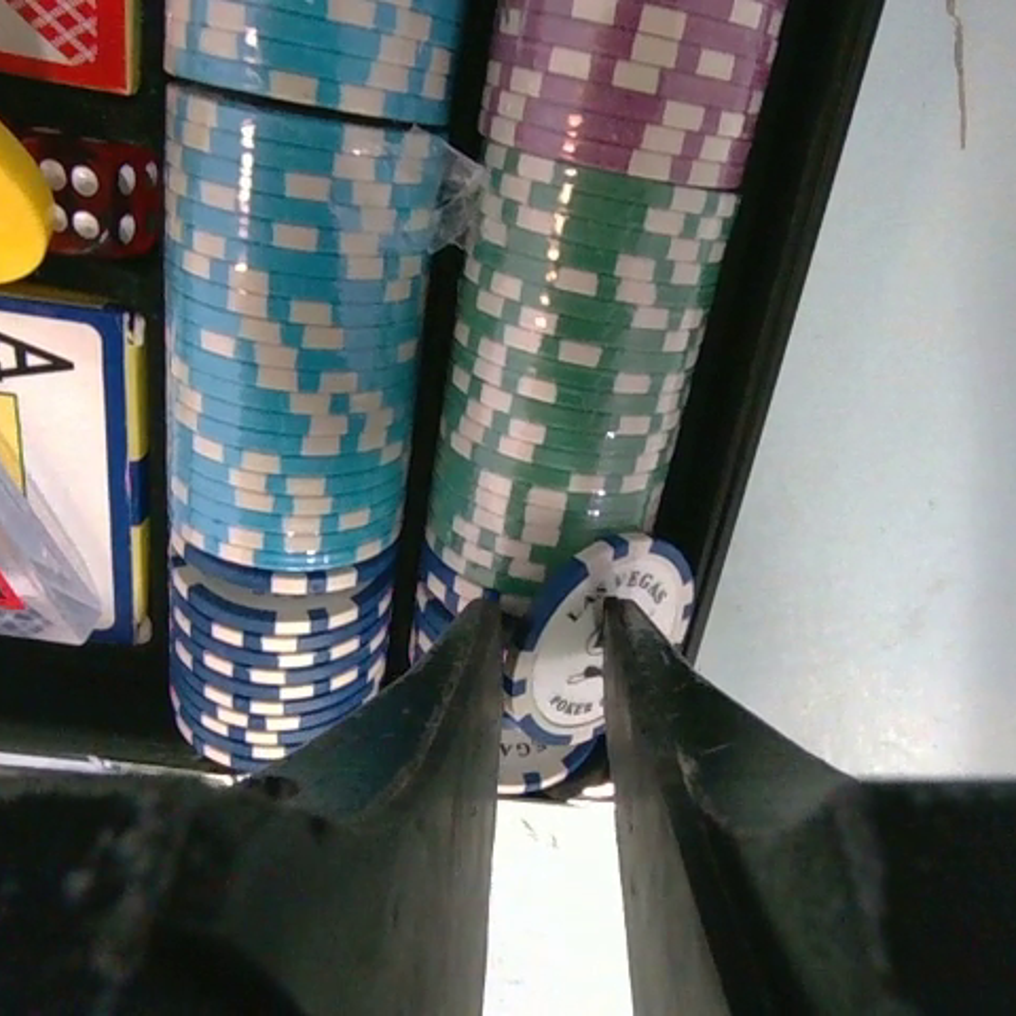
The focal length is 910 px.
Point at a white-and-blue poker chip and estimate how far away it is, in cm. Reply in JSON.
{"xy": [358, 96], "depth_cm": 11.7}
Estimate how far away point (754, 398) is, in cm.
14.8
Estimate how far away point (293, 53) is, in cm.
11.2
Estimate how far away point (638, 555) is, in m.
0.150
